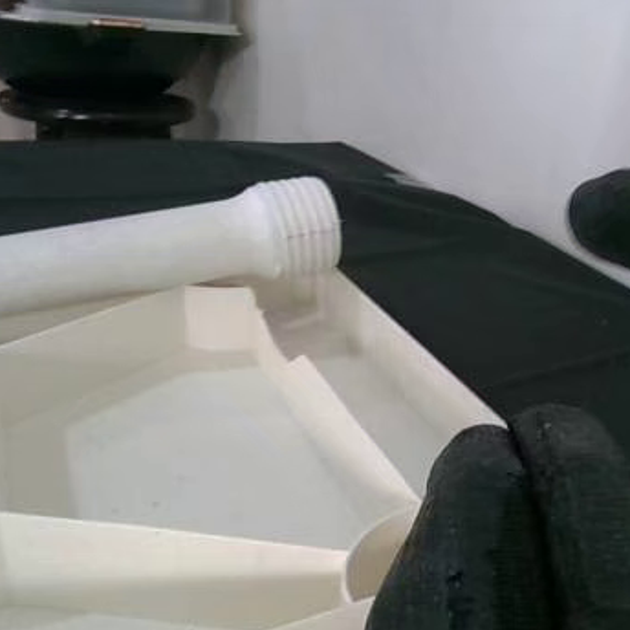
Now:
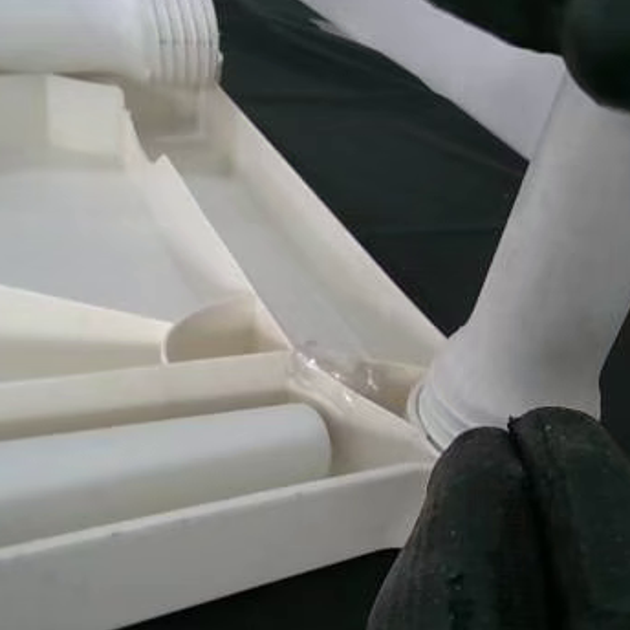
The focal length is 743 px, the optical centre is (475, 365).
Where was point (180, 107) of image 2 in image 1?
[299, 290]
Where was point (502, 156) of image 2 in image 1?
[598, 286]
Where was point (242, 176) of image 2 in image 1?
[366, 354]
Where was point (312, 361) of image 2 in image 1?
hidden
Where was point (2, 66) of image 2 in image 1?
[144, 286]
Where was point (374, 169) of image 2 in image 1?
[480, 320]
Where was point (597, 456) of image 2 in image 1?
on the gripper
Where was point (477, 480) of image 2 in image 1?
on the gripper
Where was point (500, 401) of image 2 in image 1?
out of view
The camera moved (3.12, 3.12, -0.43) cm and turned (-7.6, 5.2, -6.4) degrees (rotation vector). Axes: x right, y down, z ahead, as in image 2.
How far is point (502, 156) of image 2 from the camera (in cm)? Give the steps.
In image 1: (598, 286)
Lens distortion: small
Without the rotation = (598, 286) rotated by (7.6, -5.2, 6.4) degrees = (545, 197)
Parallax in x = 545 - 502 = 43 px
Pixels from centre = 545 - 475 = 70 px
Depth = (focal length * move right - pixels from centre * move ahead) / parallax = (743 * 3.12 - 70 * (-0.43)) / 43 = (2318.16 - (-30.1)) / 43 = 2348.26 / 43 = 54.6 cm
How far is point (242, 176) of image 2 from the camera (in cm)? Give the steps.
In image 1: (366, 354)
Lens distortion: small
Without the rotation = (366, 354) rotated by (7.6, -5.2, 6.4) degrees = (302, 237)
Parallax in y = 237 - 176 = 61 px
Pixels from centre = 237 - 365 = -128 px
Depth = (focal length * move down - pixels from centre * move ahead) / parallax = (743 * 3.12 - (-128) * (-0.43)) / 61 = (2318.16 - 55.04) / 61 = 2263.12 / 61 = 37.1 cm
